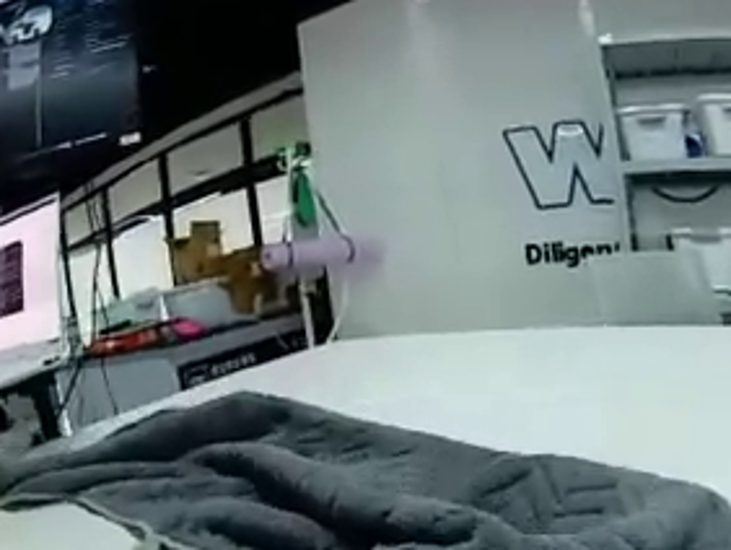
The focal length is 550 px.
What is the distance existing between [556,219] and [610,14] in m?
1.208

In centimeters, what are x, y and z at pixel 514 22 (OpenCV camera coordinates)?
(77.3, -145.6, 275.9)

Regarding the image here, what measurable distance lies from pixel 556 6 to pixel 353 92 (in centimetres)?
122.5

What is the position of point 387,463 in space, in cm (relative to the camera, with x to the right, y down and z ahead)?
(1.6, 14.4, 40.3)

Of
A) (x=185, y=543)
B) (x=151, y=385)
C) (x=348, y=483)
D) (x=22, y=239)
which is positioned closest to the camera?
(x=348, y=483)

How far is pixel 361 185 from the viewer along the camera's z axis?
3.047m

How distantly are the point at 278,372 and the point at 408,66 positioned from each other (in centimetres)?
231.3

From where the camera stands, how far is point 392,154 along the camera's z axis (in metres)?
2.971

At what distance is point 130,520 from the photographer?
374 mm

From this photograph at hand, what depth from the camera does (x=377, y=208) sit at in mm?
3020

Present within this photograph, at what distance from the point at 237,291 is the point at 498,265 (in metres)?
1.463

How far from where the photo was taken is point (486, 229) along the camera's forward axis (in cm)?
289.4

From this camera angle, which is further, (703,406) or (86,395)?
(86,395)

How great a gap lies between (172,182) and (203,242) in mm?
1993

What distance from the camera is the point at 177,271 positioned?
3155 millimetres

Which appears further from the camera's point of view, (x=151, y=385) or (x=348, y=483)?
(x=151, y=385)

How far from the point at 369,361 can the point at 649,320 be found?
0.882 metres

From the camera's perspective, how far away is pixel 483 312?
293.3 centimetres

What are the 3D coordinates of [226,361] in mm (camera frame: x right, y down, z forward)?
(-686, 409, 2624)

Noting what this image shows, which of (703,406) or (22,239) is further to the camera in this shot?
(22,239)

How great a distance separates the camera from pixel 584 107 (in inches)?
102.54

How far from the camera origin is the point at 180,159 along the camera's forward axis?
15.595 feet

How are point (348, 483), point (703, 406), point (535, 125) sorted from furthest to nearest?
point (535, 125) → point (703, 406) → point (348, 483)
